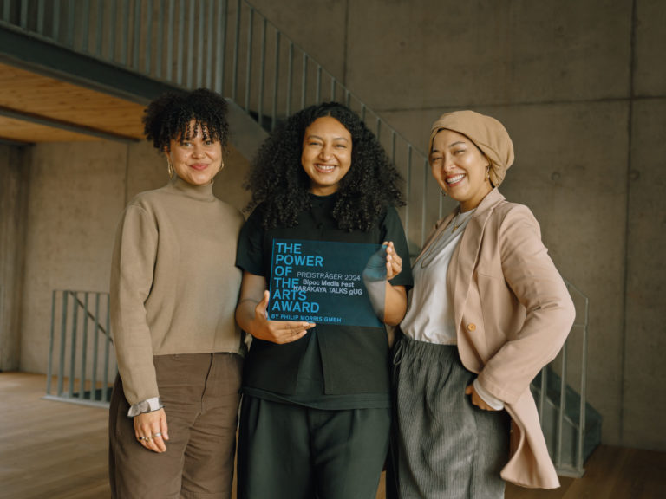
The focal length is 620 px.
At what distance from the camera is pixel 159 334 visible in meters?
1.82

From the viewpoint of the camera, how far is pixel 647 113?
203 inches

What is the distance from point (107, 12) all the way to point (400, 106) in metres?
3.82

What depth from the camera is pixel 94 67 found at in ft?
15.5

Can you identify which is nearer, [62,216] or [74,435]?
[74,435]

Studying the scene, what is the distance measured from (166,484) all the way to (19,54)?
3.46 m

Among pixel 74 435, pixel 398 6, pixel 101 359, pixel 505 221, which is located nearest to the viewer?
pixel 505 221

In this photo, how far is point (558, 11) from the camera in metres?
5.43

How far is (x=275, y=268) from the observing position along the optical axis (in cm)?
167

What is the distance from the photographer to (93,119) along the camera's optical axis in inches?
246

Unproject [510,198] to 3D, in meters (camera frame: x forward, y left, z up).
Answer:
(5.57, -1.58, 0.45)

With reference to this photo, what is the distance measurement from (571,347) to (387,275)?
13.9ft

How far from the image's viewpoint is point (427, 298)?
1.81 metres

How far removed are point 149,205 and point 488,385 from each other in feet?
3.56

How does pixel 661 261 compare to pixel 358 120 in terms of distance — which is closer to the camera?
pixel 358 120

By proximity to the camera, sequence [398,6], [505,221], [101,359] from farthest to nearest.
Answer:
[101,359], [398,6], [505,221]

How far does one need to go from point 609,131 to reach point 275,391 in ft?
14.9

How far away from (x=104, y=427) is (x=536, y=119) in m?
4.56

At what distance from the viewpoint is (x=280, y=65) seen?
6.62 metres

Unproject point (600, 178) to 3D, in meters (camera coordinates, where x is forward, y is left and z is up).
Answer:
(5.29, -2.27, 0.61)

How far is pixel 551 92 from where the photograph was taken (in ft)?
17.9

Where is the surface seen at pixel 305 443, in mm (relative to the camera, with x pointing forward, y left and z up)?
(1746, 77, -543)

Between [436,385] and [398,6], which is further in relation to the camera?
[398,6]
